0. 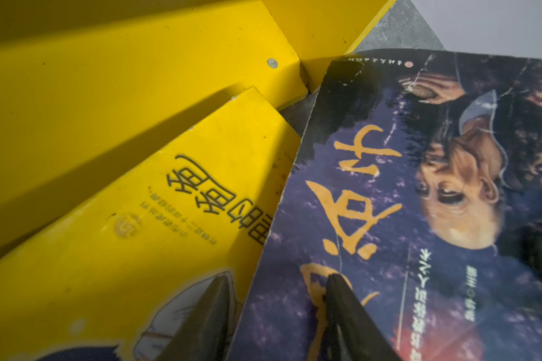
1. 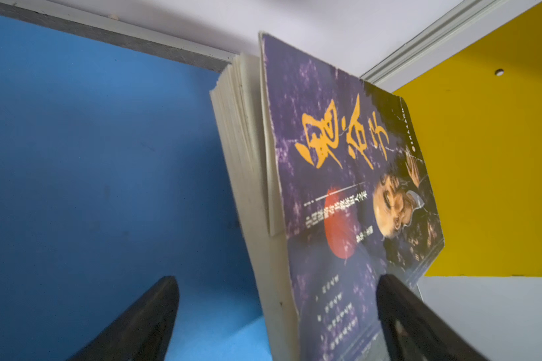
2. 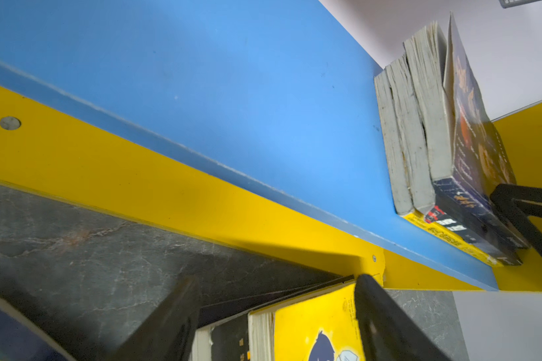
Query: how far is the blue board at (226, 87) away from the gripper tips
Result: 9.0 cm
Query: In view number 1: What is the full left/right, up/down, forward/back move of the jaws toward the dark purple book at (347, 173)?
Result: 4.5 cm right / 2.5 cm up / 5.0 cm forward
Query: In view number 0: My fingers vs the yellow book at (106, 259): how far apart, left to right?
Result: 6.0 cm left
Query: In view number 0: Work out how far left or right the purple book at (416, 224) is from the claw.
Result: 6.5 cm right
